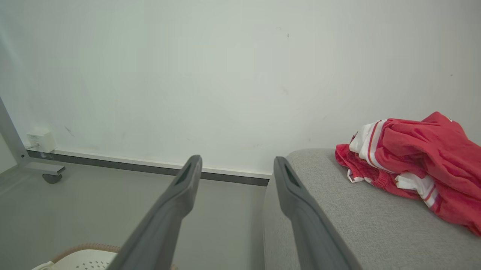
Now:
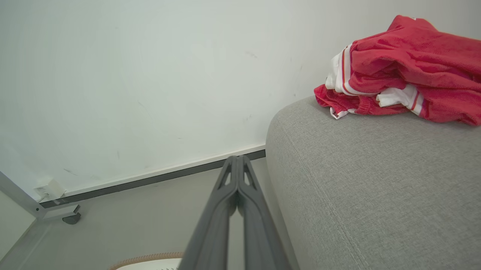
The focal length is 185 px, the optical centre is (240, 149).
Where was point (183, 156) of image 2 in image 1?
[185, 158]
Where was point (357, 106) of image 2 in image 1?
[373, 177]
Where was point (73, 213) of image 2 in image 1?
[55, 173]
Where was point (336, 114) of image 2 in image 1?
[353, 177]
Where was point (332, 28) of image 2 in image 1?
[365, 94]
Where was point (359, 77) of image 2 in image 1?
[386, 153]
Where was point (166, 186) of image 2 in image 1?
[156, 180]
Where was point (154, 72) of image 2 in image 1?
[191, 73]
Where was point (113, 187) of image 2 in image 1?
[104, 162]
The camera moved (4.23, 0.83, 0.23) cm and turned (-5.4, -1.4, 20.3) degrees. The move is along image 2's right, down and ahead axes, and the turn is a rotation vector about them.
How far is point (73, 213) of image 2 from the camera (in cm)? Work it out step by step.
Match in image 1: (55, 173)
Lens distortion: too large to triangulate
Depth: about 73.9 cm
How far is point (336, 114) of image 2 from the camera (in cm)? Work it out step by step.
Match in image 1: (353, 177)
Lens distortion: small
Corrected for the turn = (353, 177) rotated by (5.4, 1.4, -20.3) degrees = (359, 118)
Disparity in x = 359 - 336 = 23 px
Pixels from centre = 359 - 240 = 119 px
Depth = (focal length * move right - pixels from centre * move ahead) / disparity = (185 * 4.23 - 119 * 0.23) / 23 = (782.55 - 27.37) / 23 = 755.18 / 23 = 32.8 cm
